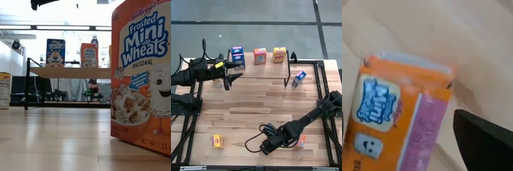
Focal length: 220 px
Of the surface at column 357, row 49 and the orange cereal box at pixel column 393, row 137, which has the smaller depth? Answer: The orange cereal box at pixel column 393, row 137.
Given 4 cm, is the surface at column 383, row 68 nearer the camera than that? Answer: Nope.
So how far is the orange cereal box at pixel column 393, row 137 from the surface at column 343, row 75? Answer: 15.7 cm.
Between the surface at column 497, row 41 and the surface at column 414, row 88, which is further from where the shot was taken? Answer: The surface at column 497, row 41.
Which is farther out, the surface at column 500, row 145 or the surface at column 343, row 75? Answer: The surface at column 343, row 75.
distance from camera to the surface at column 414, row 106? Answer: 9.4 cm.
